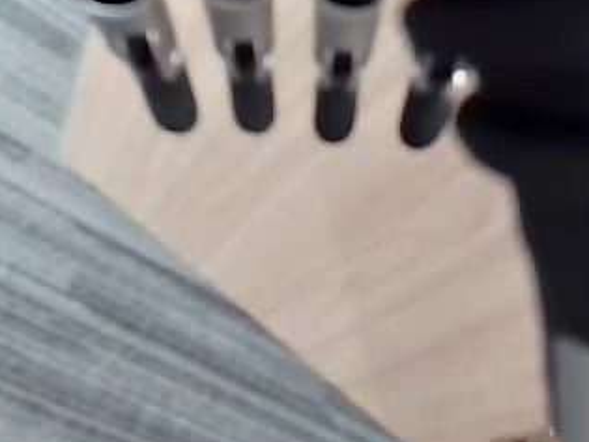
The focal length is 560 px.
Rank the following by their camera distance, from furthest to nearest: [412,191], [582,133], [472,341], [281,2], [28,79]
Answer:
[28,79], [472,341], [412,191], [281,2], [582,133]

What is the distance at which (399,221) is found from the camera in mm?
310

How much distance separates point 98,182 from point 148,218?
4.5 cm

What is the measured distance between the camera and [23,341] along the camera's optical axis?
1.389 feet

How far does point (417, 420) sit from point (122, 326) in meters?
0.251

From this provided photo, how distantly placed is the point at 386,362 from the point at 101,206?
0.276 meters

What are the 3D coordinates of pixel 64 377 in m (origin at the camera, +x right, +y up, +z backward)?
(-0.171, -0.116, -0.425)

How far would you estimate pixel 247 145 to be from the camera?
330 millimetres

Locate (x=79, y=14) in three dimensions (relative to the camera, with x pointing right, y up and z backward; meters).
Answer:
(-0.208, 0.200, -0.587)

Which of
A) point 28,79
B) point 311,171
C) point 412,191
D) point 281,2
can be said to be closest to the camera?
point 281,2

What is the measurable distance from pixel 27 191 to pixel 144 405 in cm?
19.8

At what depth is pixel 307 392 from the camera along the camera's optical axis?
0.511m

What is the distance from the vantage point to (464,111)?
0.183 ft

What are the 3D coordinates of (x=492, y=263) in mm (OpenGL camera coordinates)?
(106, -22, -297)

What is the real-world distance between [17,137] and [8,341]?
0.176 m

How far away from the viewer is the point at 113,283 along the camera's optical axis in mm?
475

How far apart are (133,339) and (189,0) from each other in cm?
27.8

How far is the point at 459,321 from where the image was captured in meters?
0.340

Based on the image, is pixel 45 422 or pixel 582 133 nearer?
pixel 582 133

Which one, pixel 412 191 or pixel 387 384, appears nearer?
pixel 412 191

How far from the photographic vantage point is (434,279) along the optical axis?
0.327 metres

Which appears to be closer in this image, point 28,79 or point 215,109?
point 215,109

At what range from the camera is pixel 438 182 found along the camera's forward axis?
0.281m
